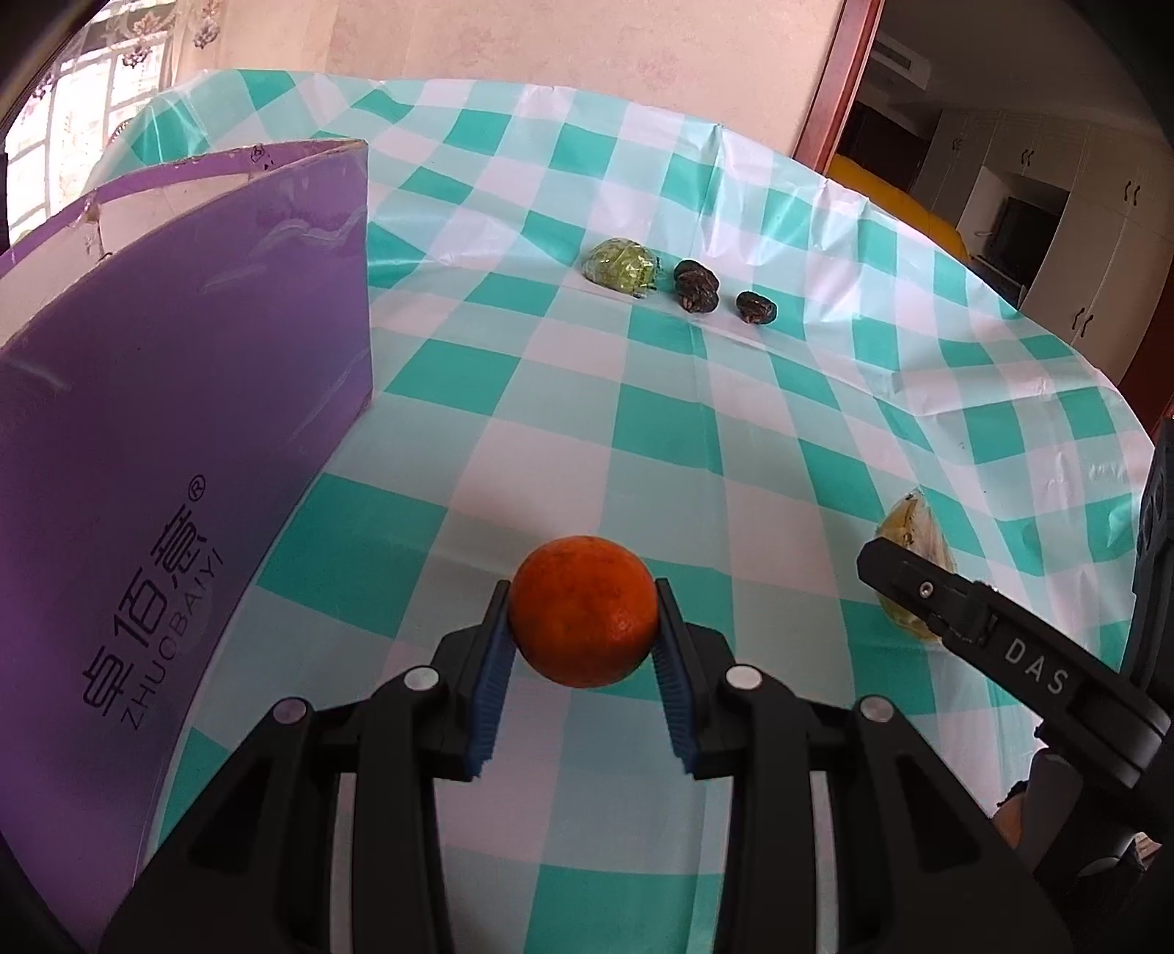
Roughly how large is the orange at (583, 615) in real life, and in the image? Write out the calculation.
Actual span ~ 3.6 cm
Endpoints: (583, 536), (583, 687)
Apparent span = 687 - 536 = 151 px
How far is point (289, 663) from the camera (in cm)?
11.1
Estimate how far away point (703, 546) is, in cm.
18.2
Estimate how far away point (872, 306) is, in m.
0.38
